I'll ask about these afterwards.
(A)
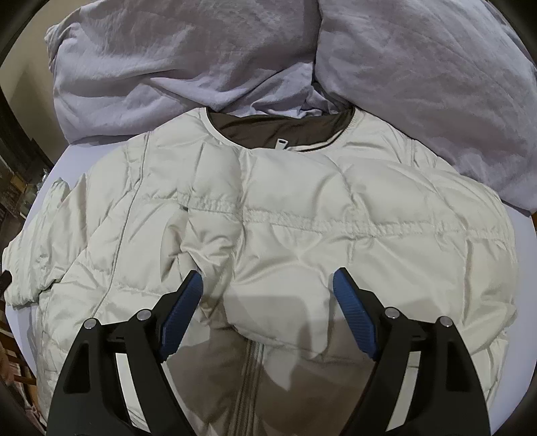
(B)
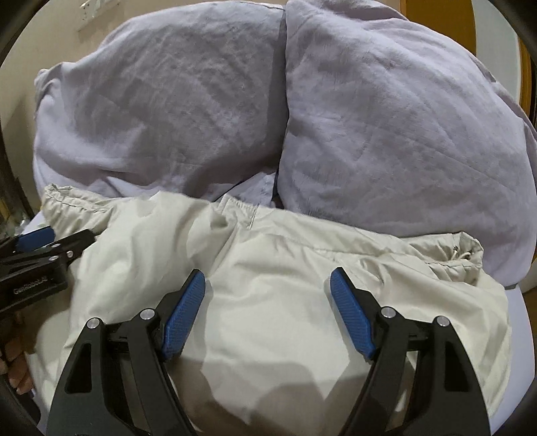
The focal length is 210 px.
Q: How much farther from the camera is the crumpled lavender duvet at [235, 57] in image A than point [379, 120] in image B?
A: 55 millimetres
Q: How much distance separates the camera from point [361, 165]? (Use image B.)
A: 170 millimetres
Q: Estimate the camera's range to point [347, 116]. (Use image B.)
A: 160 millimetres
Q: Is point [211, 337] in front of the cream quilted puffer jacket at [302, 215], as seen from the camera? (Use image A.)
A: yes
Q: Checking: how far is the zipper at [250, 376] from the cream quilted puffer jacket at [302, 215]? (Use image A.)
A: 113 millimetres
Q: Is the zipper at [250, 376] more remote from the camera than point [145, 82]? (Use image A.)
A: no
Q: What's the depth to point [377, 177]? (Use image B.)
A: 167 millimetres
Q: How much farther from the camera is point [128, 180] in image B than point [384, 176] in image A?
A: 77 millimetres
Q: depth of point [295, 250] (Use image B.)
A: 126 millimetres
